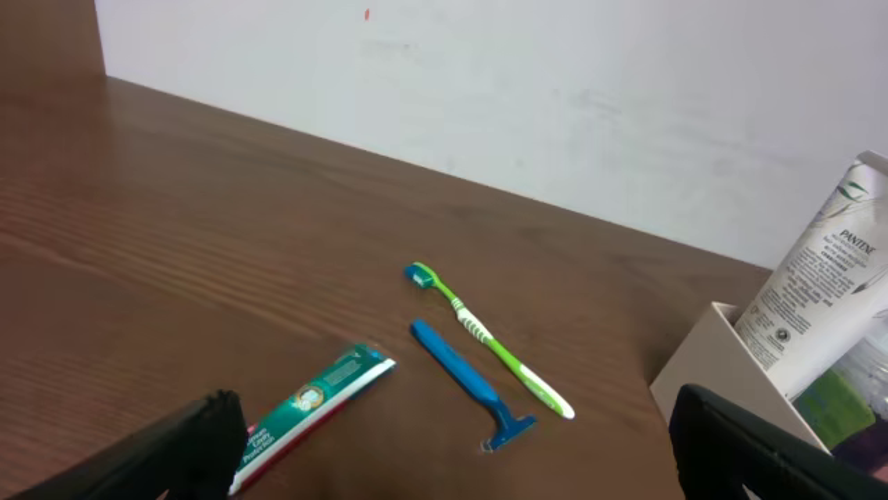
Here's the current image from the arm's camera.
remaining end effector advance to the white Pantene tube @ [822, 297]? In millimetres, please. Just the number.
143
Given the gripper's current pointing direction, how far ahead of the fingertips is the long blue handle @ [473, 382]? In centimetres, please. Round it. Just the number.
16
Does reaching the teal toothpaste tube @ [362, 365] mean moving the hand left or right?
left
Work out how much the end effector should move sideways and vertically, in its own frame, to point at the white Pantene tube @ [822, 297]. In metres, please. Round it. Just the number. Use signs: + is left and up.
-0.21, -0.06
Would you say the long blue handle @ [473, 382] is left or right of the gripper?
right
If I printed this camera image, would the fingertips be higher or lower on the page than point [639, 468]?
higher
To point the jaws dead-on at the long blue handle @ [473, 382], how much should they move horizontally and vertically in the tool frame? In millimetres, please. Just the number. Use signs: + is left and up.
-18, -139
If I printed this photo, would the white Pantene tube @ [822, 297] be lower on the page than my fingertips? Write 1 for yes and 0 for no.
0
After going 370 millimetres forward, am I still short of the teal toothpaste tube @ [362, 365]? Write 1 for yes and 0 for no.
0
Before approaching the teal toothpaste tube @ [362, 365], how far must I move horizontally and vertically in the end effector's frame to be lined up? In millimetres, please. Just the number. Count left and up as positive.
55, -125
